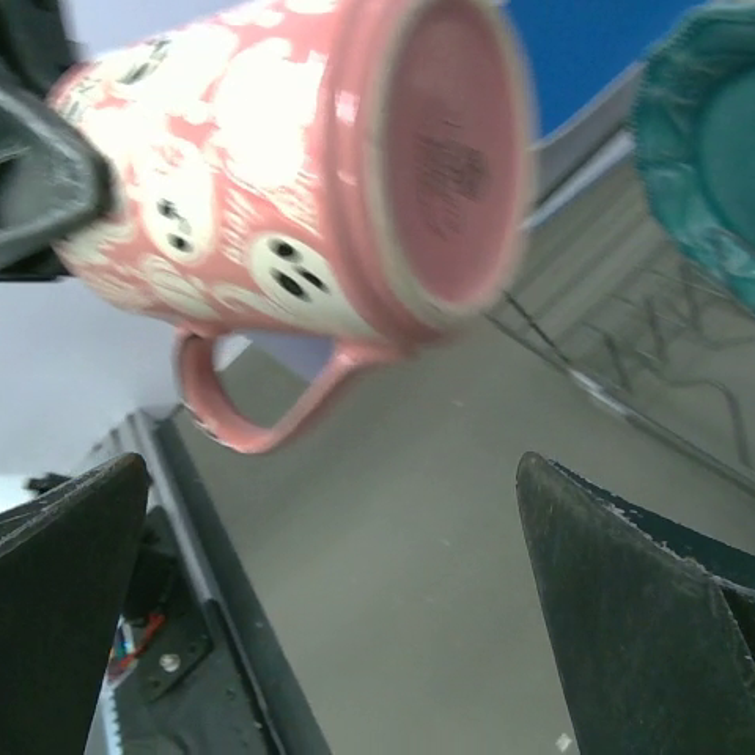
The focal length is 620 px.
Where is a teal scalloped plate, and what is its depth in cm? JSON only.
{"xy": [744, 93], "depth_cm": 31.7}
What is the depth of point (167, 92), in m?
0.140
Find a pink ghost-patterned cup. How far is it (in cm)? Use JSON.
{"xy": [321, 158], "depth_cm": 11.5}
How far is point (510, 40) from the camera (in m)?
0.144
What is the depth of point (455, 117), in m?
0.136
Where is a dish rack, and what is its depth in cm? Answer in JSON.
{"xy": [607, 302], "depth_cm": 48.3}
